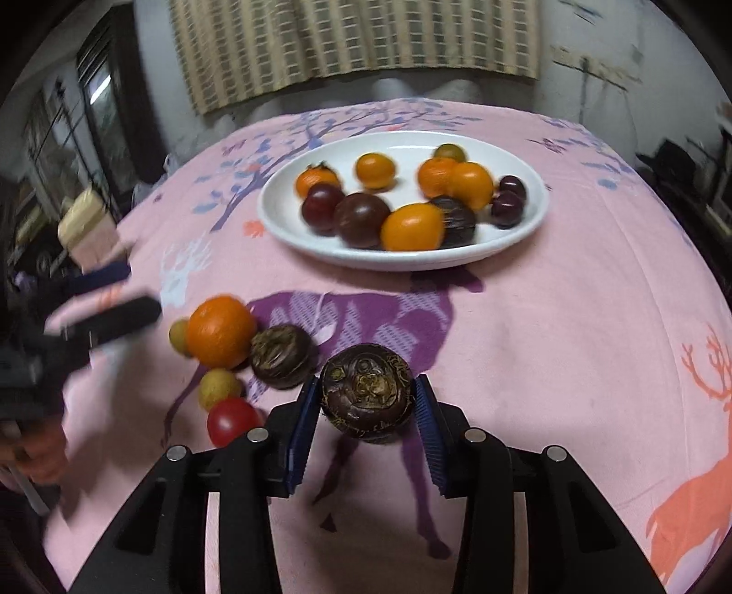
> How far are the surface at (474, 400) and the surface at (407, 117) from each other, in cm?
49.7
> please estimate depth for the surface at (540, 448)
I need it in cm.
10.2
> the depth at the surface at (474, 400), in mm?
126
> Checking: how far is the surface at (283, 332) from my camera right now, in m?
0.145
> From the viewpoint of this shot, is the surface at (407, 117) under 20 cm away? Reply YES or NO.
NO
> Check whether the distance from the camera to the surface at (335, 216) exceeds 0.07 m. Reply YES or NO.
YES
